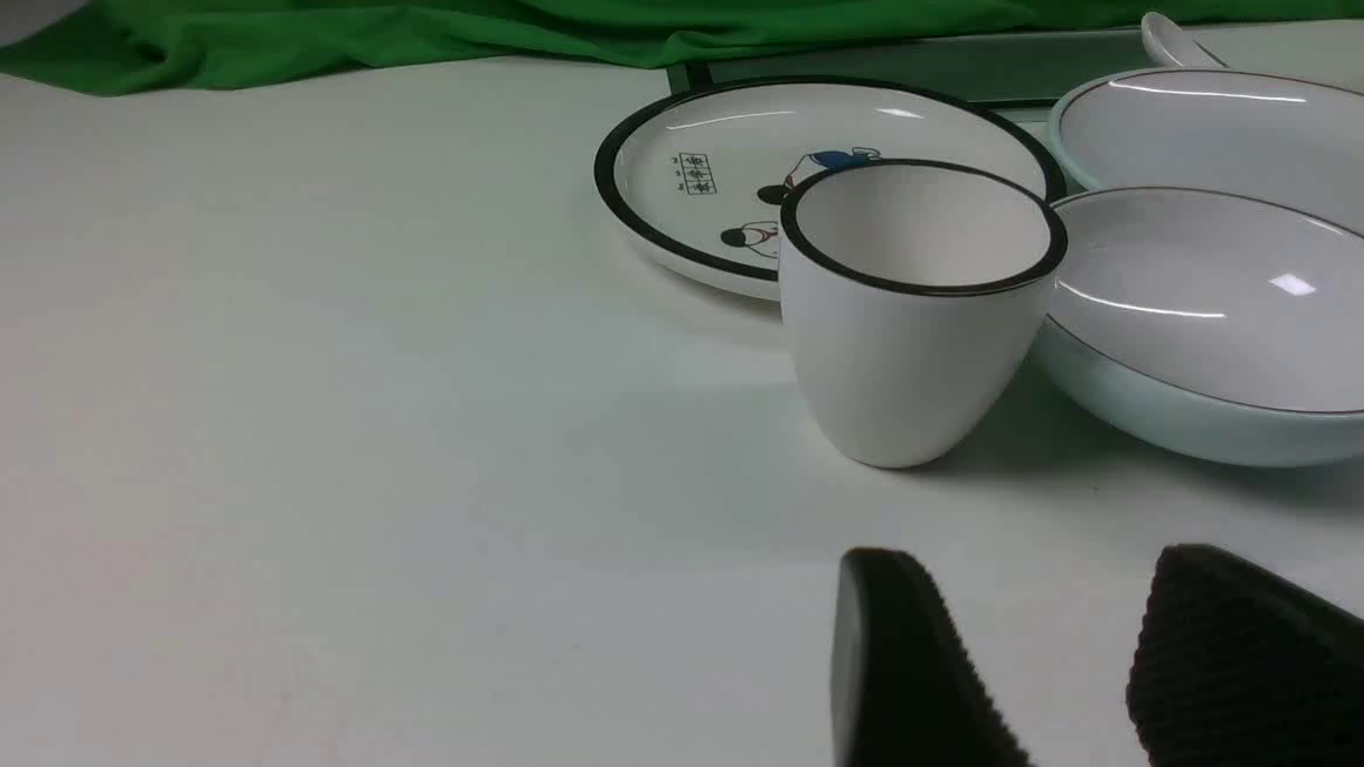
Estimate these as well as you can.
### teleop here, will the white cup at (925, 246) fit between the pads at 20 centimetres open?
Yep.

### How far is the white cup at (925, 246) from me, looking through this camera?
0.327 metres or so.

